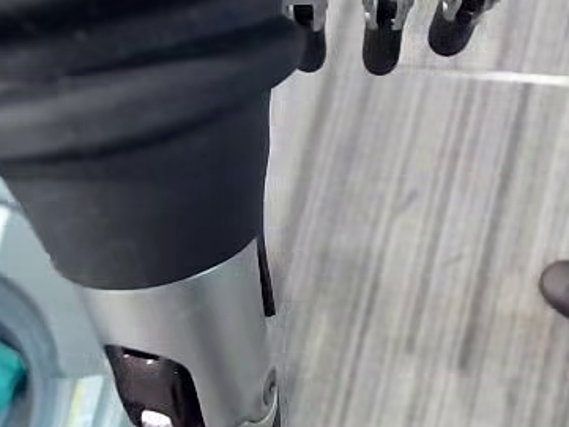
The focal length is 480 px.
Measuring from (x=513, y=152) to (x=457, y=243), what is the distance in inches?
5.18

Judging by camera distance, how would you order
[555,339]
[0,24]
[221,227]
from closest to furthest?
[0,24]
[221,227]
[555,339]

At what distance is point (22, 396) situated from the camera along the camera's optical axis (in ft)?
1.591

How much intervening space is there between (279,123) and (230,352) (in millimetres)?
686

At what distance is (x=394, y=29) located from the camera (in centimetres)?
15.9

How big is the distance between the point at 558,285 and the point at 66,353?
532mm

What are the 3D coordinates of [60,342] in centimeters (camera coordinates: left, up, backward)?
(22.1, -12.6, -49.1)

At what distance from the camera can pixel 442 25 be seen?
0.164 metres

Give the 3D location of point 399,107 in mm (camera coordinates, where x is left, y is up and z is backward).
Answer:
(-160, 148, -644)

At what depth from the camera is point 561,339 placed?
0.536 metres

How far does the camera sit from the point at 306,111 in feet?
2.355

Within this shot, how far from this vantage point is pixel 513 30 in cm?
59.0

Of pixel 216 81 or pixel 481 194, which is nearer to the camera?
pixel 216 81

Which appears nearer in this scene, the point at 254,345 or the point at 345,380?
the point at 254,345

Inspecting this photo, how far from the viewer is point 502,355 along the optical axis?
1.833ft

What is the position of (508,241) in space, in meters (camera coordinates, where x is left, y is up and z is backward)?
(-0.268, -0.033, -0.566)

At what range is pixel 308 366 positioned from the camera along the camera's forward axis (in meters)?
0.657

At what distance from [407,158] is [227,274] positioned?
0.594 meters

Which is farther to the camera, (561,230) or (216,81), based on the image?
(561,230)

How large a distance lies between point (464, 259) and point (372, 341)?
15.6 centimetres

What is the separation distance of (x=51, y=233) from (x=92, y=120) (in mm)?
20

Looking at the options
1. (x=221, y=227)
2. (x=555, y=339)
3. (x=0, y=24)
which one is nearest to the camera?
(x=0, y=24)

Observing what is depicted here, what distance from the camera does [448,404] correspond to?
57.6 centimetres
